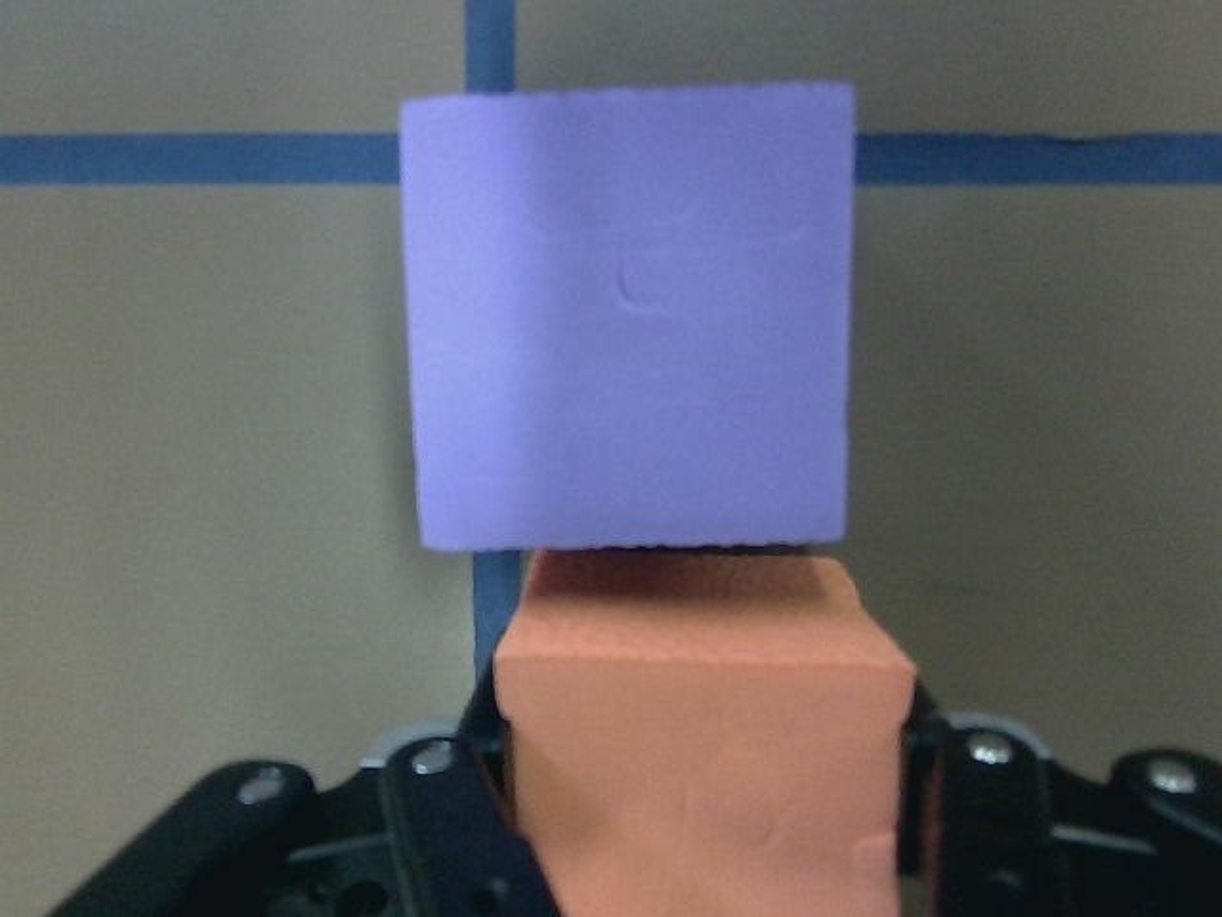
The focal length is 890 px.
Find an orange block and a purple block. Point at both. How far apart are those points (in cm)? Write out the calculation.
Orange block: pixel (707, 705), depth ≈ 12.1 cm
Purple block: pixel (631, 253), depth ≈ 11.5 cm
Gap across the image ≈ 6.1 cm
Depth gap = 12.1 - 11.5 = 0.6 cm
Straight-line distance = √(gap across the image² + depth gap²) = √(6.1² + 0.6²) = 6.1 cm
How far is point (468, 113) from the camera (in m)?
0.114
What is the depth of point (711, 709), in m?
0.121
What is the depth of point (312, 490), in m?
0.186
